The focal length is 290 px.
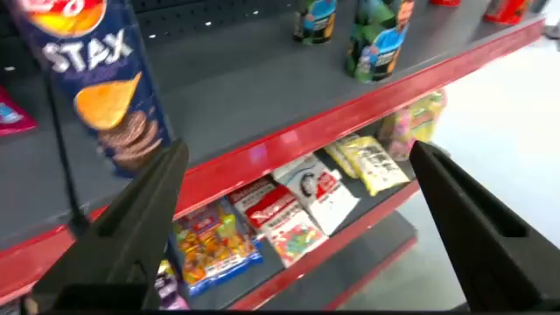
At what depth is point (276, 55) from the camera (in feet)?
1.44

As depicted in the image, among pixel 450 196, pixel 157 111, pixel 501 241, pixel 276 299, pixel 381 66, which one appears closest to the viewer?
pixel 501 241

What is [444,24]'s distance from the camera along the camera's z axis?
543 mm

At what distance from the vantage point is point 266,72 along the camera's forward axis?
0.40m

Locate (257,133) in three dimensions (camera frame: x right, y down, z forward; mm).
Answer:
(-25, -34, 305)

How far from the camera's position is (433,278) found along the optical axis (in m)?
1.12

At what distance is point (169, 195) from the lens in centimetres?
10.4

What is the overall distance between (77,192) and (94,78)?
120 mm

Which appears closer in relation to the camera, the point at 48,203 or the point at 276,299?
the point at 48,203

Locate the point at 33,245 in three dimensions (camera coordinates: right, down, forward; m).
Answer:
(-0.193, 0.062, 0.220)

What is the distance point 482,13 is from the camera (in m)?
0.59

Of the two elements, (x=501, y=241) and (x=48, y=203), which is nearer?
(x=501, y=241)

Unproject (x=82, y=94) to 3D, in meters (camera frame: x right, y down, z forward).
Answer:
(-0.139, -0.050, 0.197)

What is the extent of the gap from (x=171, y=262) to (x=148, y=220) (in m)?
0.60

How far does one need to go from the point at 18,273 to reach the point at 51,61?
16.7cm

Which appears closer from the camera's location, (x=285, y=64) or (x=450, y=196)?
(x=450, y=196)

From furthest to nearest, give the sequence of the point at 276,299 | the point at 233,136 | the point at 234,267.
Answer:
the point at 276,299, the point at 234,267, the point at 233,136

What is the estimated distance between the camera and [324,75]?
396mm

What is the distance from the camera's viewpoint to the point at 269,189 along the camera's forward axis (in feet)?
2.43

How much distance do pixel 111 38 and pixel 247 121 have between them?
0.16 m

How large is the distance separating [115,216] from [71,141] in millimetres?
285

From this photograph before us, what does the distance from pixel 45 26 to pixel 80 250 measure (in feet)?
0.54

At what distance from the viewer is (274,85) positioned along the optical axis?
37.7 centimetres
